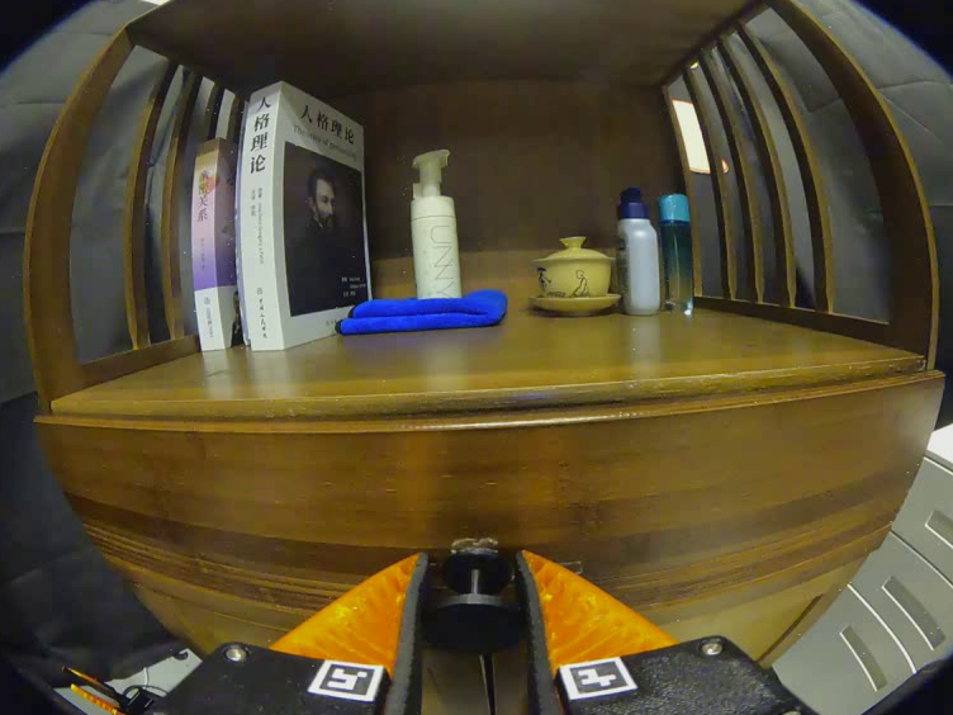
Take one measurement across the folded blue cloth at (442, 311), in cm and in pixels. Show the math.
True size ≈ 14.3 cm
Edges: (342, 321), (506, 306)
Apparent size = √((506 − 342)² + (321 − 306)²) = 165 px
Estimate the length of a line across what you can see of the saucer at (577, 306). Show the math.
True size ≈ 7.6 cm
Edges: (536, 307), (616, 304)
Apparent size = √((616 − 536)² + (307 − 304)²) = 80 px
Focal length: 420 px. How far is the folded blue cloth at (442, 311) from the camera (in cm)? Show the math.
Depth = focal length × true size / apparent size = 420 × 14.3 / 165 = 36.4 cm
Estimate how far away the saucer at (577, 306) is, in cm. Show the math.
Depth = focal length × true size / apparent size = 420 × 7.6 / 80 = 39.9 cm
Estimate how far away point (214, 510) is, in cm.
16.1
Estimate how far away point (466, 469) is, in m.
0.149
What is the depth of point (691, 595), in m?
0.157
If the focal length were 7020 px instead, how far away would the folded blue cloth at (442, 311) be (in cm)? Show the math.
Depth = focal length × true size / apparent size = 7020 × 14.3 / 165 = 608.4 cm
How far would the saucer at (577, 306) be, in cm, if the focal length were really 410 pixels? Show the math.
Depth = focal length × true size / apparent size = 410 × 7.6 / 80 = 39.0 cm
